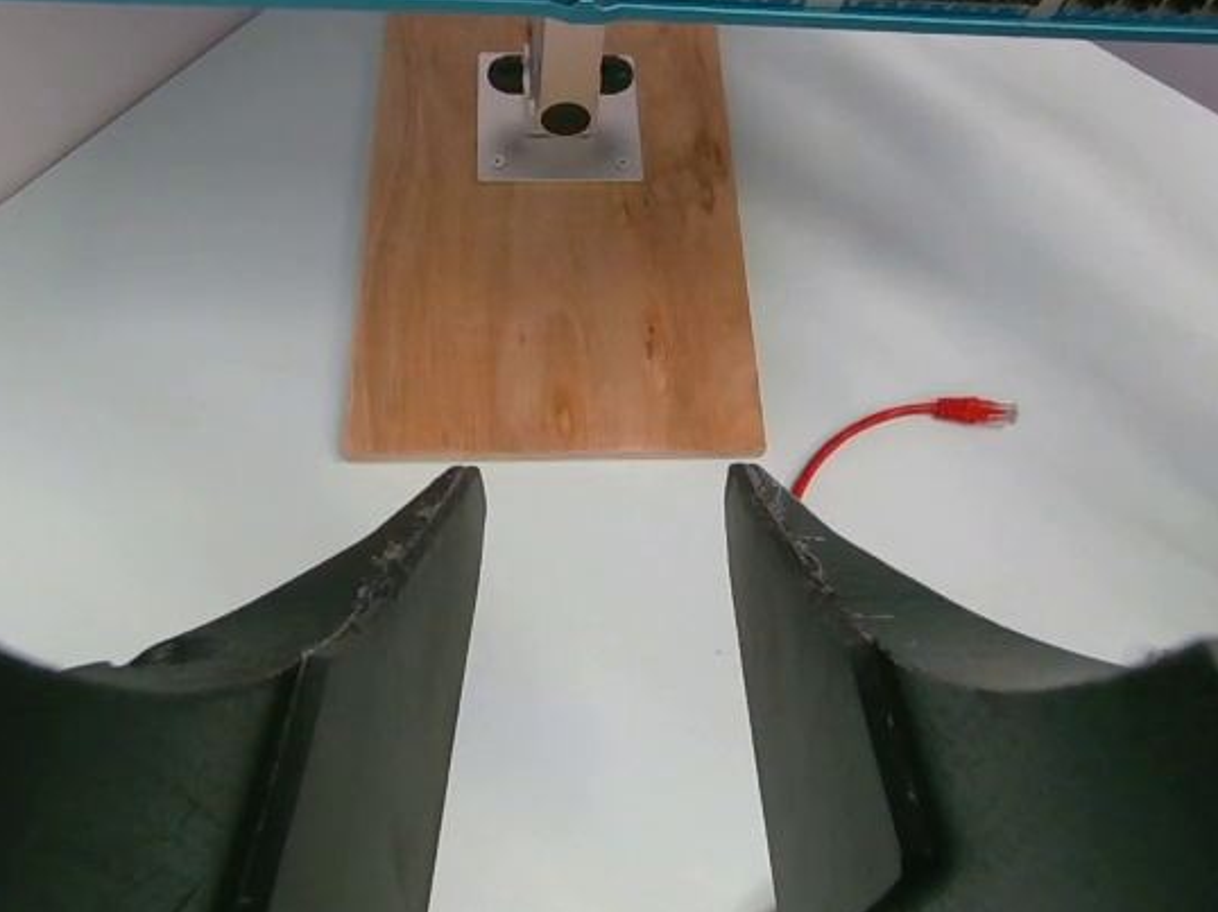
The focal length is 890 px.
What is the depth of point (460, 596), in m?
0.13
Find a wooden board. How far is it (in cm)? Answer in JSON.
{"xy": [546, 320], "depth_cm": 49.6}
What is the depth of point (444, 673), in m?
0.12
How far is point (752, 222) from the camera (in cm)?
54.7
